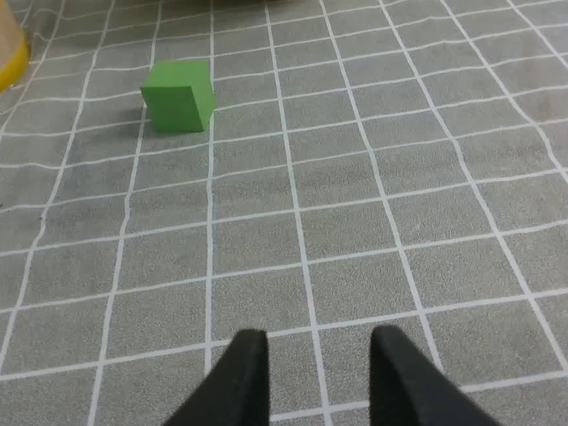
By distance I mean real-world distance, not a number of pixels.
distance from point <230, 359> to point <126, 106> is roughly 0.37 m
distance from point <222, 261> to point <461, 151> is roughly 0.15 m
distance from point <527, 327> to point <106, 207> is roughly 0.24 m
Compared with point <527, 327>, point <461, 151> is farther from the lens by 0.09 m.
How much farther point <126, 106> is than point <222, 261> from the camera: 0.13 m.
From where the picture was taken, point <106, 207> is about 0.35 m away.
